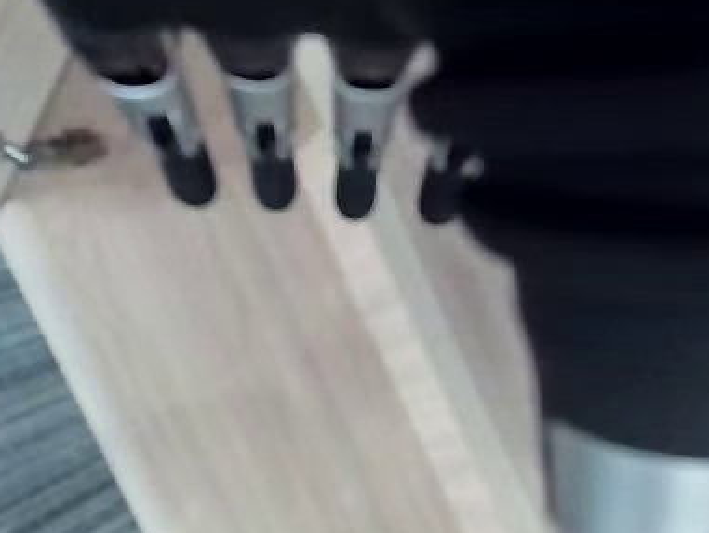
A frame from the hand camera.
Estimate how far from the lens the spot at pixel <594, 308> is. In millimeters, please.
75
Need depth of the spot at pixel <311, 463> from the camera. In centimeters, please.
62.3
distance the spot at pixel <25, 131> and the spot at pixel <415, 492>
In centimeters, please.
58.6
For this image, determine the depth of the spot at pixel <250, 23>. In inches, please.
2.5
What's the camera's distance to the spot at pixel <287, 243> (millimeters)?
700
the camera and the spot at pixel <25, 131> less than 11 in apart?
no
